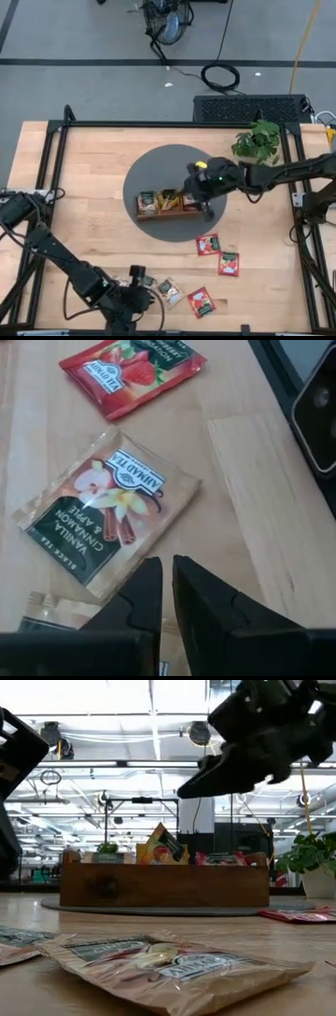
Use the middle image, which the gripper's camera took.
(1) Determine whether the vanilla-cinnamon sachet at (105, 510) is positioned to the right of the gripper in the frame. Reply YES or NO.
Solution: NO
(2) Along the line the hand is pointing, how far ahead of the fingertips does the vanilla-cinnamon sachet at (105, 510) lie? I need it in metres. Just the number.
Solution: 0.040
